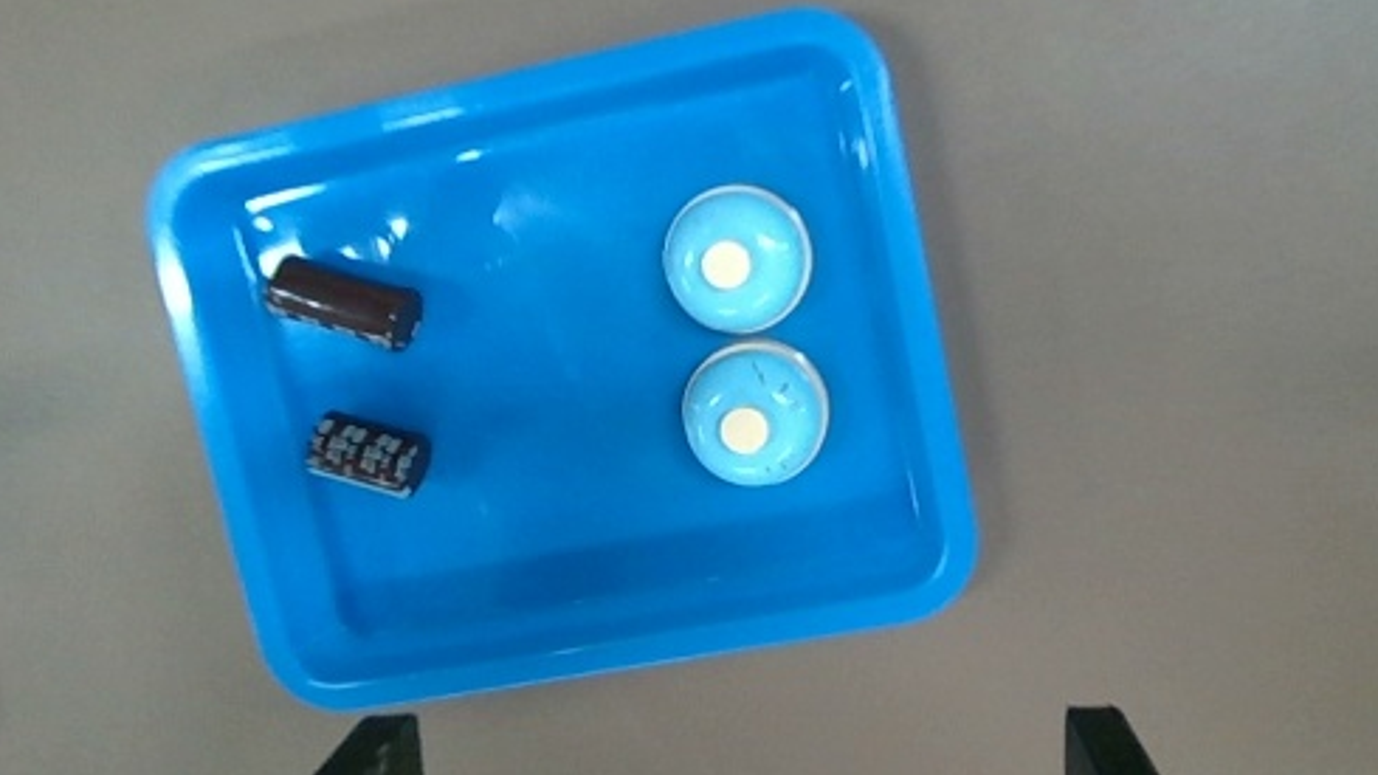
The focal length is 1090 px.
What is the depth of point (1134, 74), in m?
0.461
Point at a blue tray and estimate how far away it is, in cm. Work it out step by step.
Pixel: (567, 542)
Edges: (206, 444), (930, 299)
Span in the image = sqrt((930 - 206)**2 + (444 - 299)**2) = 738 px
Physical span ~ 32.2 cm
Depth = focal length * physical span / span in the image = 1090 * 32.2 / 738 = 47.6 cm
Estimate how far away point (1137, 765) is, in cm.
13.0
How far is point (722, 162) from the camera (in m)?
0.478
